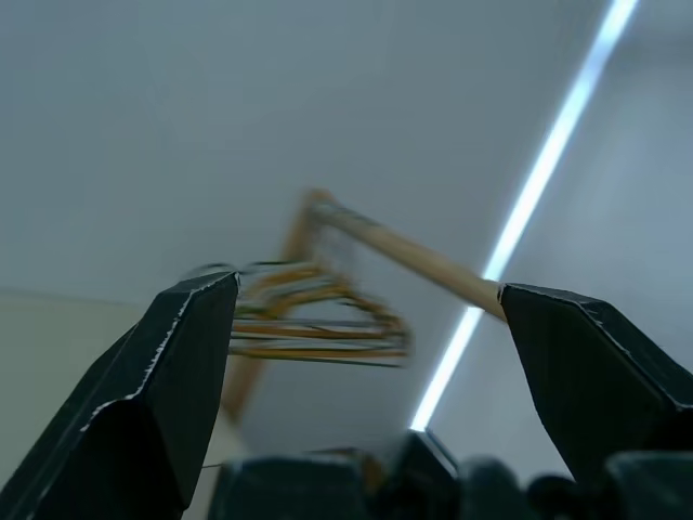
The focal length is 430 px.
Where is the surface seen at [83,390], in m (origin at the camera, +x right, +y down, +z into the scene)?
(-0.037, 0.019, 0.060)

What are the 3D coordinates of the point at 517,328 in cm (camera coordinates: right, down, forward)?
(4.1, 1.6, 9.9)

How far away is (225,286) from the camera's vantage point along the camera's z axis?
92 millimetres

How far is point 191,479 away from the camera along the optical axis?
7.1 centimetres

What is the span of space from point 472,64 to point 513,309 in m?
0.847

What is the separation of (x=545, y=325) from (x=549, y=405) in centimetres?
1.6

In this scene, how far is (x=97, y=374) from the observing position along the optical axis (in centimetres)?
6.2

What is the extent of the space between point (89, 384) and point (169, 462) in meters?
0.016

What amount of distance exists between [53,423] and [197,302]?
27 mm

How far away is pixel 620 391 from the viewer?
0.065 metres

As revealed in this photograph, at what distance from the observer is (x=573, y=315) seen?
0.076m

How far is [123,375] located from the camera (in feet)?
0.198

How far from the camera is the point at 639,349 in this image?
6.7 cm

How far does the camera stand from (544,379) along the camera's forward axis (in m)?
0.085

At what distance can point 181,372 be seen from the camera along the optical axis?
6.6 cm

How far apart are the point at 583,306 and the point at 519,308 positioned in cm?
2.2

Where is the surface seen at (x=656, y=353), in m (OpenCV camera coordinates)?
(0.050, 0.015, 0.067)

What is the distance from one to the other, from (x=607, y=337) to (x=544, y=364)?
0.062 feet
